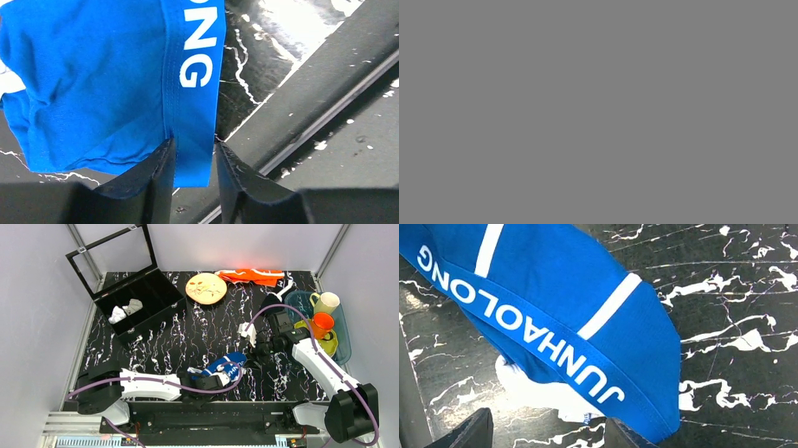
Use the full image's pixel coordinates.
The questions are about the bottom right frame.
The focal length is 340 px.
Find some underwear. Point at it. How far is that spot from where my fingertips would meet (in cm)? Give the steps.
Where the fingertips would meet: pixel (544, 426), depth: about 14.9 cm
Underwear: pixel (545, 300), depth: about 24.2 cm
Forward = object depth - fingertip depth = 24.2 - 14.9 = 9.3 cm
Right of the fingertips: about 0.0 cm
Down from the fingertips: about -7.7 cm
Straight-line distance = sqrt(forward^2 + right^2 + down^2) = sqrt(9.3^2 + 0.0^2 + (-7.7)^2) = 12.1 cm
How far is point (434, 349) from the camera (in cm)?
27.4
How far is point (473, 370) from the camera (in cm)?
27.0
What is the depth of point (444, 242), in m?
0.238
